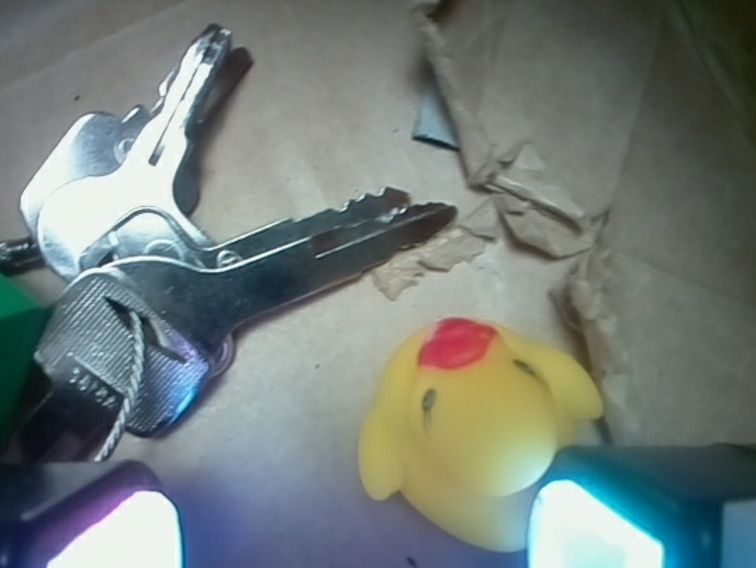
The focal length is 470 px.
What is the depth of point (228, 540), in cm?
7.7
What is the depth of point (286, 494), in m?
0.078
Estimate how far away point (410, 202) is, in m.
0.083
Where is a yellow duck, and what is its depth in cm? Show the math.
Pixel: (475, 430)
Edges: (379, 383), (550, 463)
Apparent span = √((550 − 379)² + (463 − 383)²) = 189 px
True span ≈ 2.8 cm
Depth = focal length × true span / apparent span = 470 × 2.8 / 189 = 7.0 cm
